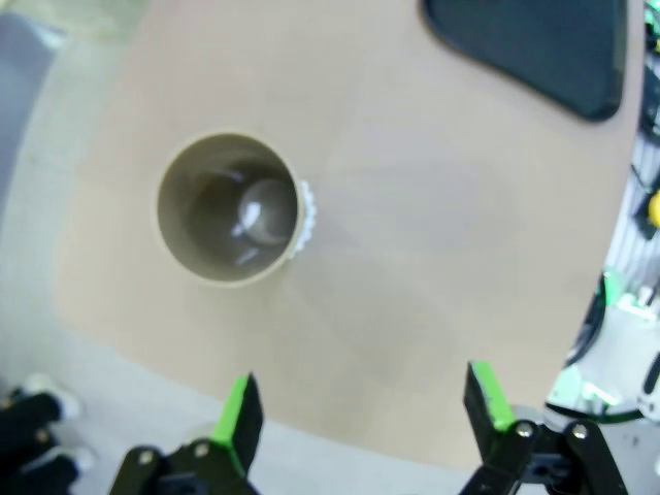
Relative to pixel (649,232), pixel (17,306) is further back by 79.0 centimeters.
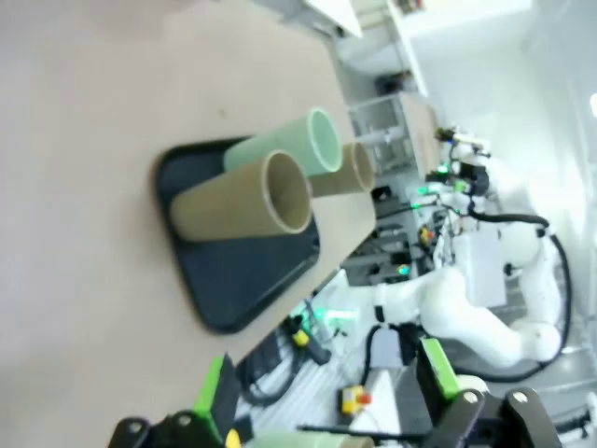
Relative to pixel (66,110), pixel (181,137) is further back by 14.3 centimeters.
